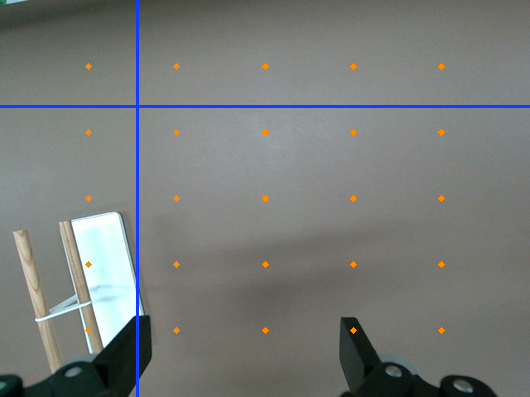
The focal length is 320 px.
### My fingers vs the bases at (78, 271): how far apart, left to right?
left by 25.2 centimetres

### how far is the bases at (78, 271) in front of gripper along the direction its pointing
27.2 centimetres

